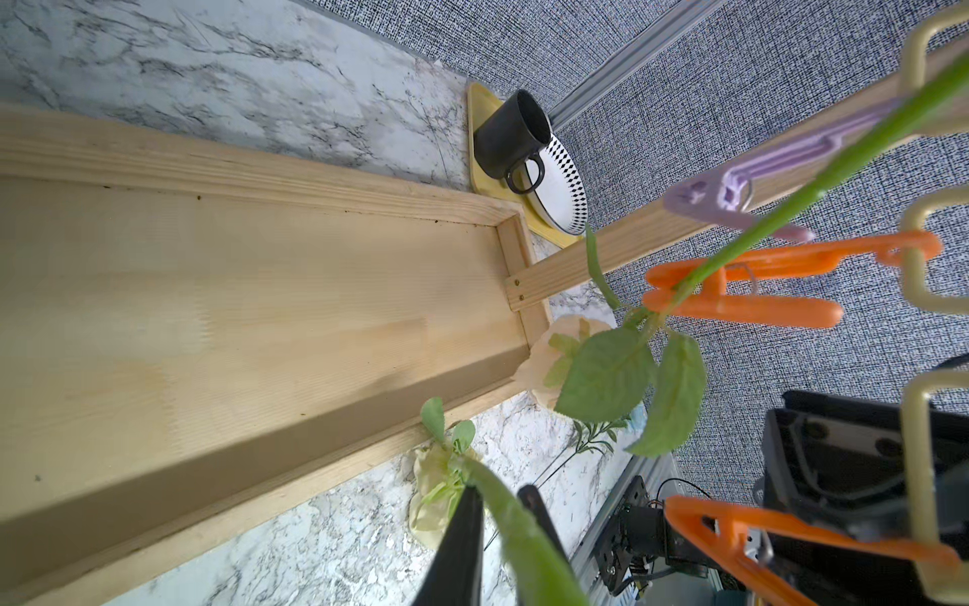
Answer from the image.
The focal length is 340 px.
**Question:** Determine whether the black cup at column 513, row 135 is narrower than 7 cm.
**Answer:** no

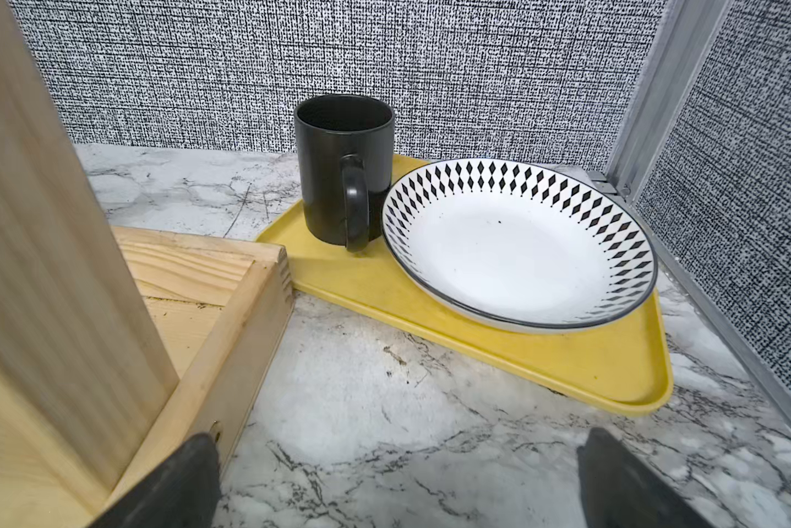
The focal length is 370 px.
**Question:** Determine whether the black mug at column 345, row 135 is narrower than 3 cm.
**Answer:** no

